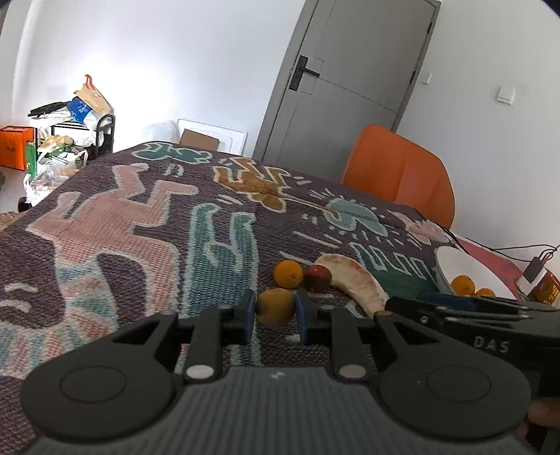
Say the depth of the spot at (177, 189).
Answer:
About 31 cm
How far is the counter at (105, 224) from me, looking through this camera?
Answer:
About 21 cm
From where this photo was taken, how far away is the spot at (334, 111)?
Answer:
About 153 cm
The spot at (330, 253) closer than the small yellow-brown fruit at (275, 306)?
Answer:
No
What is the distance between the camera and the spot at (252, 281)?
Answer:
About 21 cm
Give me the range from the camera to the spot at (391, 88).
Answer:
About 144 cm
